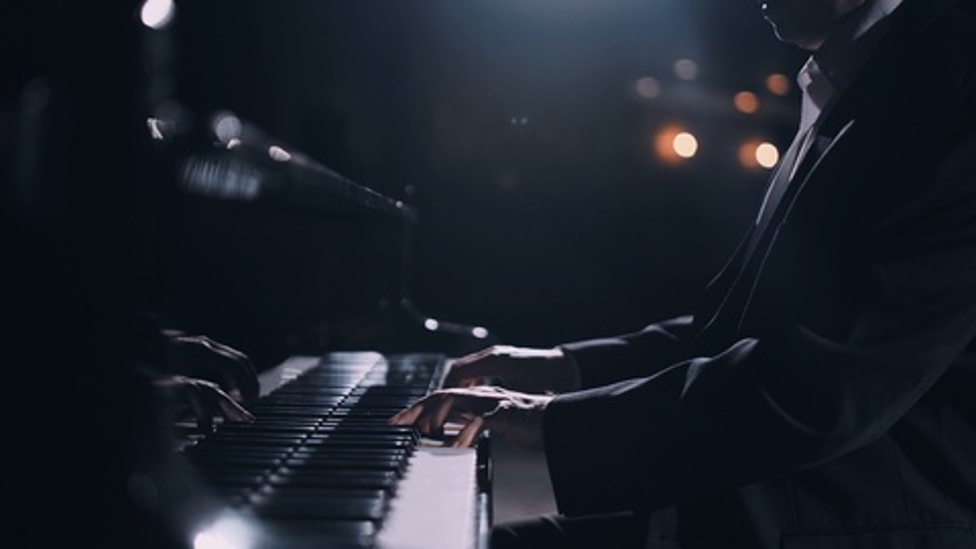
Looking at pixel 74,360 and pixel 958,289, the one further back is pixel 958,289.
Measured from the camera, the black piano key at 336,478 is 101.8 cm away.
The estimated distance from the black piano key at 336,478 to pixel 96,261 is 25.6 cm.
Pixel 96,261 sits 85.7 cm from the camera.
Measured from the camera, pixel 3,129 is 83.9 cm away.
